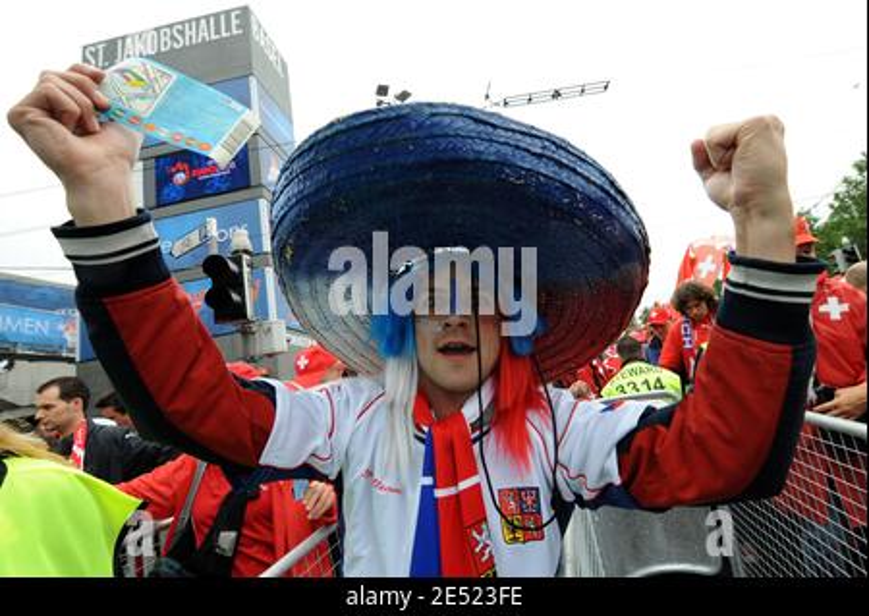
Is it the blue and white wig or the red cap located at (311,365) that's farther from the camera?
the red cap

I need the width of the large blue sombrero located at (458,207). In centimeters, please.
59 centimetres

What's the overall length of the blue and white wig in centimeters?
39 centimetres

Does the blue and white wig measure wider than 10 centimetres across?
yes

